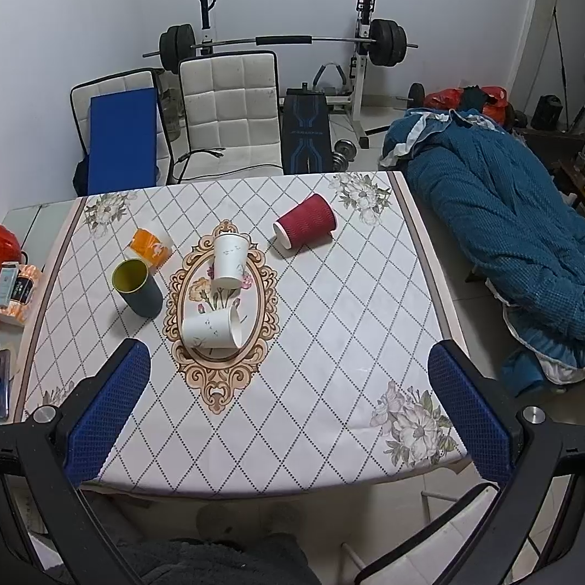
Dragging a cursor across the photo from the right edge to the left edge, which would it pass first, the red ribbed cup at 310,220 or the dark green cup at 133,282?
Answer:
The red ribbed cup
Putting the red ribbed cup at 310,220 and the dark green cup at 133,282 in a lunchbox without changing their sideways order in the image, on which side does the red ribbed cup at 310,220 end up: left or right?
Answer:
Right
